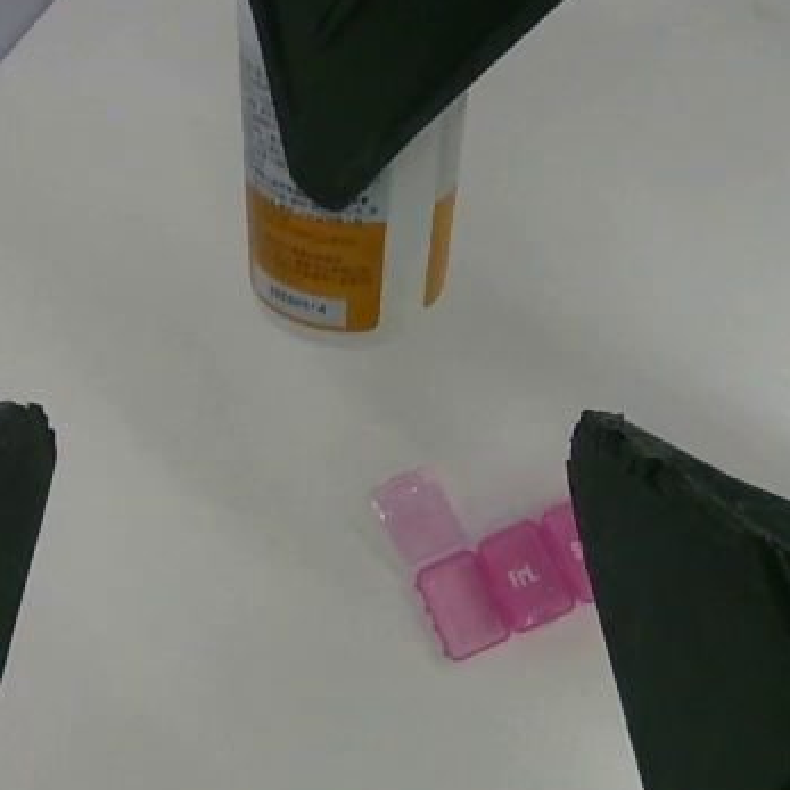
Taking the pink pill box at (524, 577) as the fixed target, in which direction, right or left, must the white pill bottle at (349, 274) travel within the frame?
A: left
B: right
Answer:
B
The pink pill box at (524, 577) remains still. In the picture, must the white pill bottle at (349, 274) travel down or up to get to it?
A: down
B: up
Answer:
A
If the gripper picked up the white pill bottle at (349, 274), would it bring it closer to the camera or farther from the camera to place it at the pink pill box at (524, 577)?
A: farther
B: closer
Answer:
A
